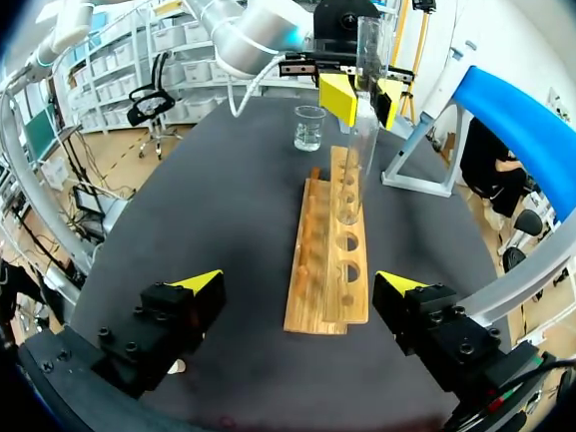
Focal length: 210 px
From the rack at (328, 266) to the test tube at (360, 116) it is 12 cm.
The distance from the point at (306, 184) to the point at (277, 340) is 24 cm.
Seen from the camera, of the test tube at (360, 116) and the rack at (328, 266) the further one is the rack.
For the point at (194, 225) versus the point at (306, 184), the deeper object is the point at (306, 184).
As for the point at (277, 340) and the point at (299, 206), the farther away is the point at (299, 206).
